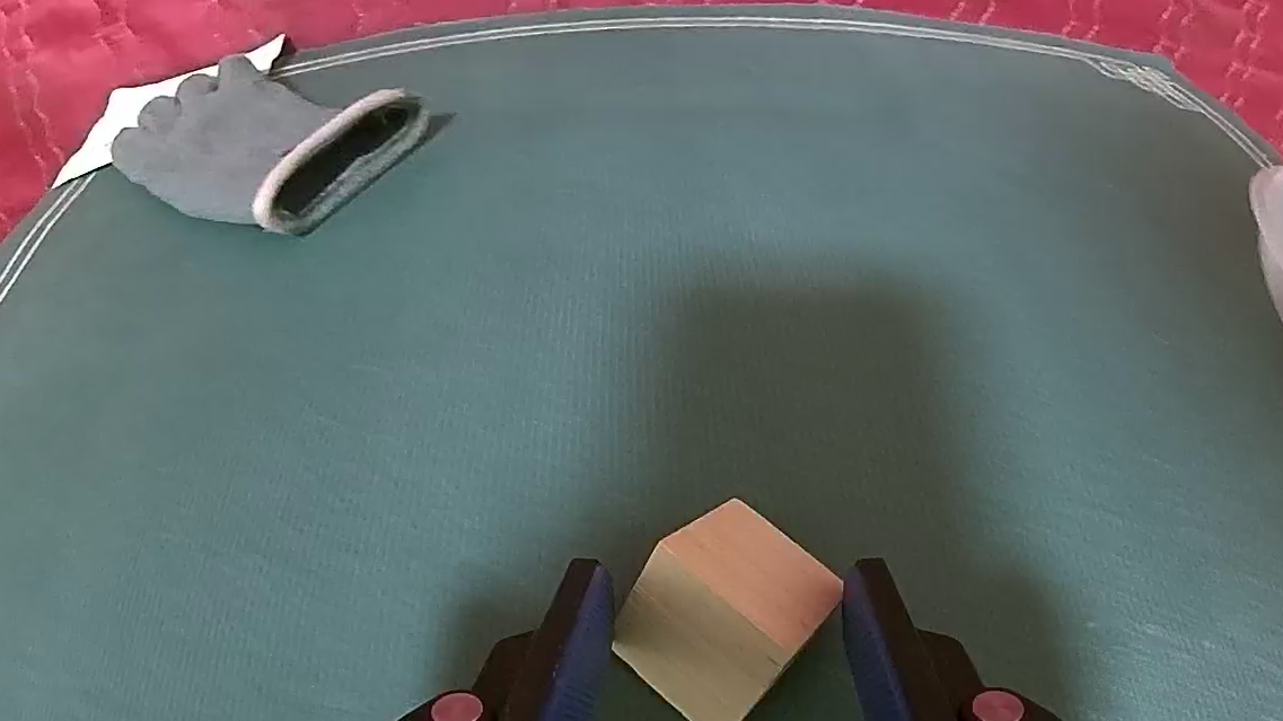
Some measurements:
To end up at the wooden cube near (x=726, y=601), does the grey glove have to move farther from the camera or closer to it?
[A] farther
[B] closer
B
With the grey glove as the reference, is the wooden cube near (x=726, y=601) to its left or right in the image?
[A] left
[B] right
B
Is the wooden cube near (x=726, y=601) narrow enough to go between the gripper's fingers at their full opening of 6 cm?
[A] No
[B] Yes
B
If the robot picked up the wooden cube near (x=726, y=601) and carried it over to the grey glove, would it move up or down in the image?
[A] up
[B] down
A
